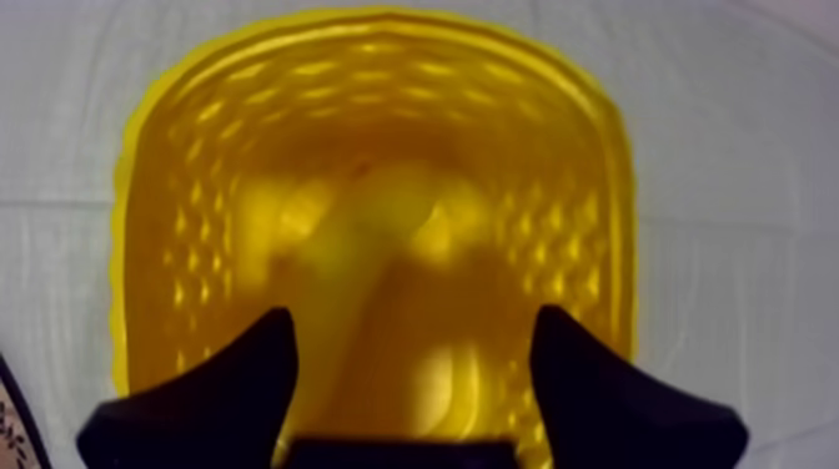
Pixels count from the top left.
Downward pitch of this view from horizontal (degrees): 80 degrees
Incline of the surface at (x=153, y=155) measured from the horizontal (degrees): 81 degrees
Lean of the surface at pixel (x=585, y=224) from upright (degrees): 13 degrees
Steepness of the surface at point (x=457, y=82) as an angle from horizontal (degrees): 80 degrees
